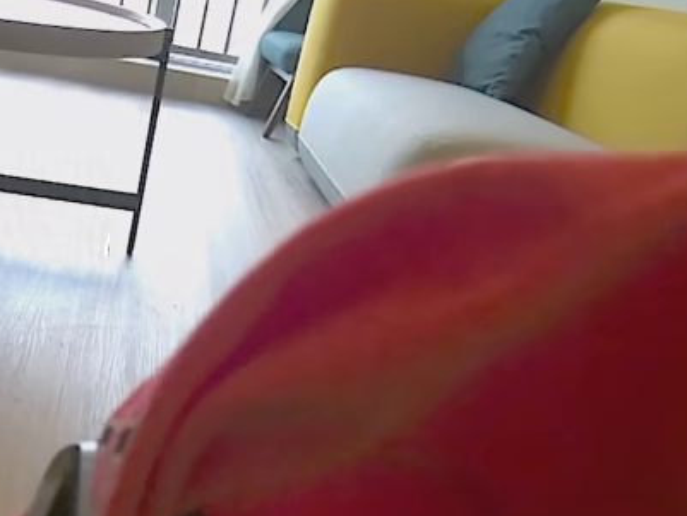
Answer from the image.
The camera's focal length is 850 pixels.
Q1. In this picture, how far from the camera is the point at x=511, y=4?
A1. 2.77 m.

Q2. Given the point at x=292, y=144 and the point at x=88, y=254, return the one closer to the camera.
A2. The point at x=88, y=254.

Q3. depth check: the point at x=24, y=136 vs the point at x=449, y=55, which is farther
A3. The point at x=449, y=55.

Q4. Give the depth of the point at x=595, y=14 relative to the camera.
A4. 2.53 m.

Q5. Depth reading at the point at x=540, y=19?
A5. 2.57 m.

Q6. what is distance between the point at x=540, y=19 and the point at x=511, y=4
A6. 0.22 m.

